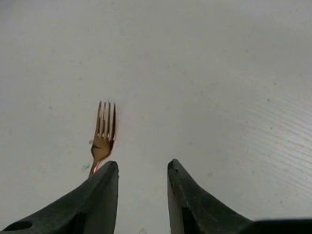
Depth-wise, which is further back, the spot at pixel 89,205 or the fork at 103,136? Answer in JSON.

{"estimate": "fork at 103,136"}

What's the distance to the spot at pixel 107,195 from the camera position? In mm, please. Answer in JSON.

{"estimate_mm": 112}

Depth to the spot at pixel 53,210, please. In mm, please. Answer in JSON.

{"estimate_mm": 86}

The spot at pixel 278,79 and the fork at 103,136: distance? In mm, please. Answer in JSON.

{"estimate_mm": 181}

